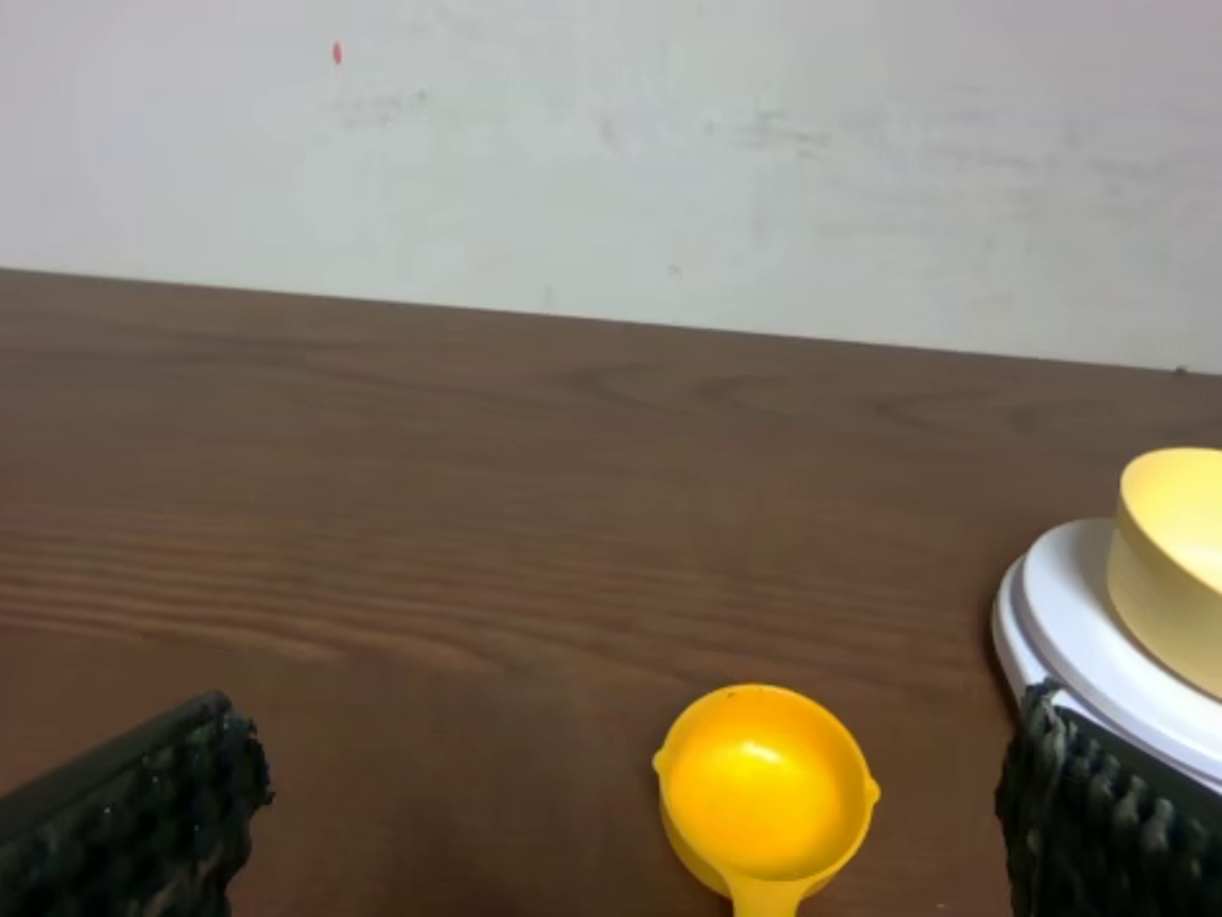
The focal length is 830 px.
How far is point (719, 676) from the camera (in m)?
0.32
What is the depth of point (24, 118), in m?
0.54
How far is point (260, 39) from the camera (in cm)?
51.5
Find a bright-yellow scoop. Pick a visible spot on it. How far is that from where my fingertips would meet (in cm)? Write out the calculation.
Where the fingertips would meet: at (629, 752), depth ≈ 9.5 cm
Bright-yellow scoop: at (770, 790), depth ≈ 27.0 cm
Forward = object depth - fingertip depth = 27.0 - 9.5 = 17.5 cm
Right of the fingertips ≈ 4.4 cm
Down from the fingertips ≈ 7.5 cm
Straight-line distance = sqrt(forward^2 + right^2 + down^2) = sqrt(17.5^2 + 4.4^2 + 7.5^2) = 19.5 cm
